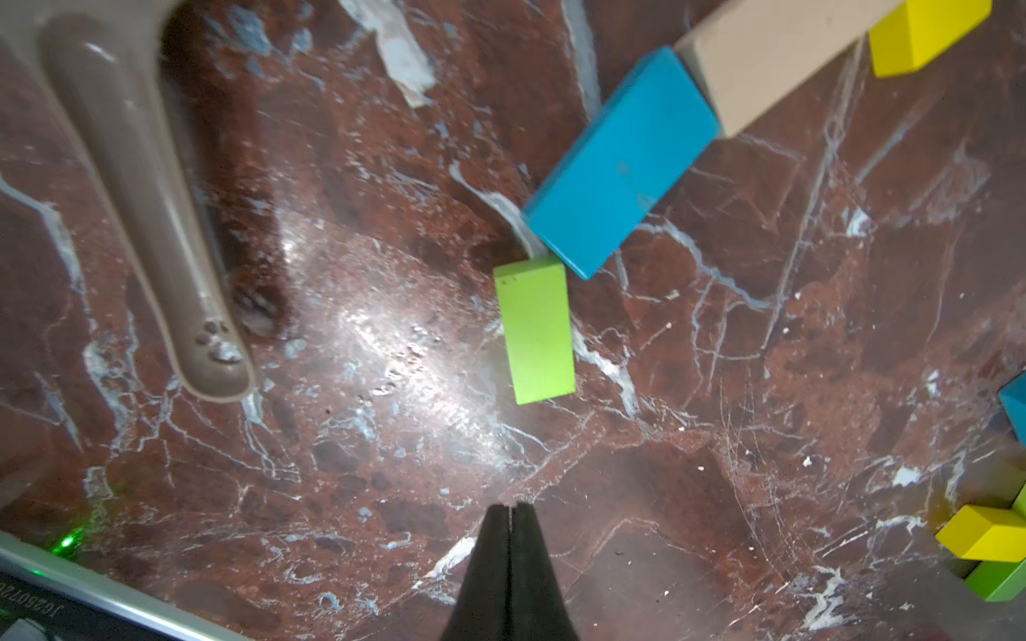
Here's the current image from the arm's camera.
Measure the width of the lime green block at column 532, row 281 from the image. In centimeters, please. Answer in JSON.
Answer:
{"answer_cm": 2.4}
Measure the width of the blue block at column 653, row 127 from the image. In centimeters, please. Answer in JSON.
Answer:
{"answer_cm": 3.1}
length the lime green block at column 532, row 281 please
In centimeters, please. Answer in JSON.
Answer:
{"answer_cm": 5.1}
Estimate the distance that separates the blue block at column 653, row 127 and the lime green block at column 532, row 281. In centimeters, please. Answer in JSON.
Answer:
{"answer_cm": 5.6}
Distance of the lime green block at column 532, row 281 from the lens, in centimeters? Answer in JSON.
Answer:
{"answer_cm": 12.1}
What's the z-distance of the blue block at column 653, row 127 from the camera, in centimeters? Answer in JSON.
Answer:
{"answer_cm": 10.6}
